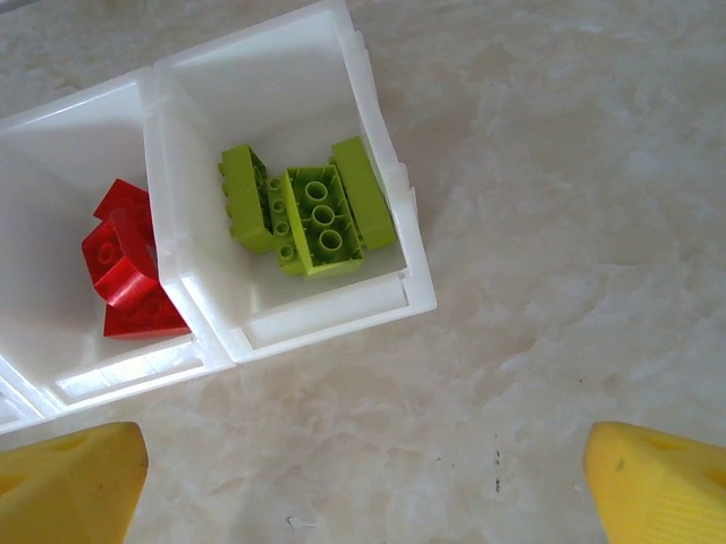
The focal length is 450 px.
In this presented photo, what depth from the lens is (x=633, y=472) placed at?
0.259ft

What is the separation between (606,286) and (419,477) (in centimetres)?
15.4

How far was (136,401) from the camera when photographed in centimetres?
29.2

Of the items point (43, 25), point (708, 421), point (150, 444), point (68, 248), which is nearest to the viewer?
point (708, 421)

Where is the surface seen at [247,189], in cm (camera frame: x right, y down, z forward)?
(-7.2, -5.5, 27.9)

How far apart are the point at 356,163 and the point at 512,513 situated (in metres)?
0.215

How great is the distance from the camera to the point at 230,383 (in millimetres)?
284

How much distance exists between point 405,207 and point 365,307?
2.39 inches

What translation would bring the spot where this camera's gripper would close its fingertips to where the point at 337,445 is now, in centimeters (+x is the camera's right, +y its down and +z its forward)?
(-1.6, 6.4, 16.7)

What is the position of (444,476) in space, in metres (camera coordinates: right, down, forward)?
(0.045, 0.110, 0.245)

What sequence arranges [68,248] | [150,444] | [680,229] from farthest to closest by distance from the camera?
1. [68,248]
2. [150,444]
3. [680,229]

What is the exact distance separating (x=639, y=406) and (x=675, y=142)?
16.4cm

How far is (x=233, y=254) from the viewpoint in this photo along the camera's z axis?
0.899 feet

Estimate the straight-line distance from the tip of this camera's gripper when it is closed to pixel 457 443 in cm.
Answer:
17.4

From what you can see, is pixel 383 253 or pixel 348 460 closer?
pixel 348 460

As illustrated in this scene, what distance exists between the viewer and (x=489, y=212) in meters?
0.284

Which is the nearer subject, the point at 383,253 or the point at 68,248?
the point at 383,253

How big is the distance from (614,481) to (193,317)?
20.4 cm

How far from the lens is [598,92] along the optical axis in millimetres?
293

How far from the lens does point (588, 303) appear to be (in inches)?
10.12

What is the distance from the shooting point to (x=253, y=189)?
10.96 inches

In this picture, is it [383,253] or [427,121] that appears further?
[427,121]

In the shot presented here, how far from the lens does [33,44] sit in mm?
411

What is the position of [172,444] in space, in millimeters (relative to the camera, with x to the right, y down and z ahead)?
(-120, 106, 279)

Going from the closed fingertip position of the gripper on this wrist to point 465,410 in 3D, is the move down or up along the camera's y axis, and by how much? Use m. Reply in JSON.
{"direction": "down", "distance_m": 0.041}

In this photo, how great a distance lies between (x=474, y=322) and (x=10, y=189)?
29.7 centimetres

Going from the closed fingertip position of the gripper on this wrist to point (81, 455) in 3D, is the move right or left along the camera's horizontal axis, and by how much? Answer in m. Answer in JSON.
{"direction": "left", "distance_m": 0.048}
